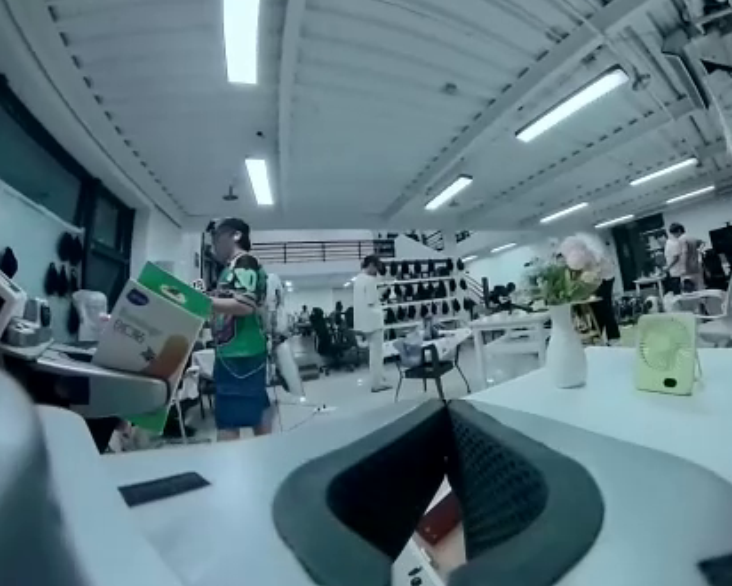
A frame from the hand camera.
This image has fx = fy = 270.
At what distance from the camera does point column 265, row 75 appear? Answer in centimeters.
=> Estimated at 185.3cm.
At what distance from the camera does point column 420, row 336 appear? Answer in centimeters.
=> Estimated at 226.8cm.
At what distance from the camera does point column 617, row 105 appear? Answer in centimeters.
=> Estimated at 164.6cm.
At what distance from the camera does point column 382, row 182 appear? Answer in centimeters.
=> Estimated at 393.2cm.
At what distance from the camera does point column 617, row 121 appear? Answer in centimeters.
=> Estimated at 189.1cm.
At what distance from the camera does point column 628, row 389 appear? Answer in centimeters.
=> Estimated at 36.6cm.
